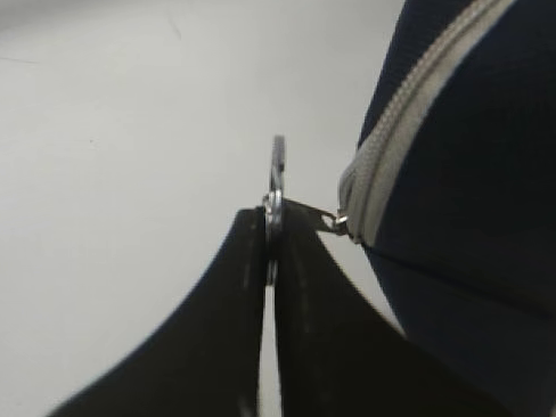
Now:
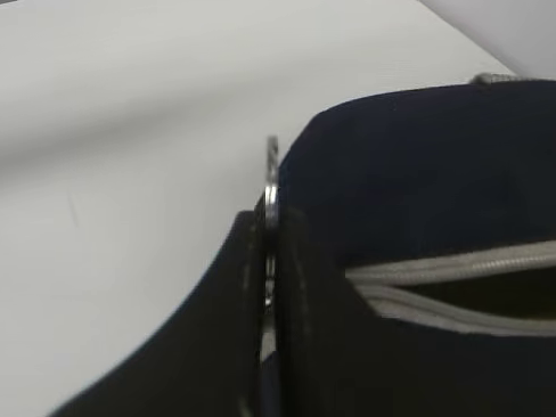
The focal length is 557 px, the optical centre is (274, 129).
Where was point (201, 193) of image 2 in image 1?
[307, 5]
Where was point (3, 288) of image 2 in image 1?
[101, 96]
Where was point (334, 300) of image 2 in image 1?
on the gripper
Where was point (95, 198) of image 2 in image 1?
[190, 16]
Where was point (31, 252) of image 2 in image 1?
[127, 64]
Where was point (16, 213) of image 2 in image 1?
[108, 32]
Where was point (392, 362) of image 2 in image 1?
on the gripper
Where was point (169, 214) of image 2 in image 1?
[273, 26]
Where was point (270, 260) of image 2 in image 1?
on the gripper
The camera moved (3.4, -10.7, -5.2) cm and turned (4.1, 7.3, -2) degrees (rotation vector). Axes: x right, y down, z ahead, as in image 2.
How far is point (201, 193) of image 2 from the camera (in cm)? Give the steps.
Same point in image 1: (307, 5)
Lens distortion: small
With the camera's turn undone = (307, 5) rotated by (-4.1, -7.3, 2) degrees = (240, 46)
Parallax in y = 46 - 193 = -147 px
Pixels from centre = 46 - 129 = -83 px
Depth = (focal length · move down - pixels from centre · move ahead) / parallax = (557 · (-10.7) - (-83) · (-5.2)) / (-147) = (-5959.9 - 431.6) / (-147) = -6391.5 / (-147) = 43.5 cm
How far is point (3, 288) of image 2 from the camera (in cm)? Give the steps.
Same point in image 1: (101, 96)
Lens distortion: small
With the camera's turn undone = (101, 96) rotated by (-4.1, -7.3, 2) degrees = (21, 128)
Parallax in y = 128 - 288 = -160 px
Pixels from centre = 128 - 129 = -1 px
Depth = (focal length · move down - pixels from centre · move ahead) / parallax = (557 · (-10.7) - (-1) · (-5.2)) / (-160) = (-5959.9 - 5.2) / (-160) = -5965.1 / (-160) = 37.3 cm
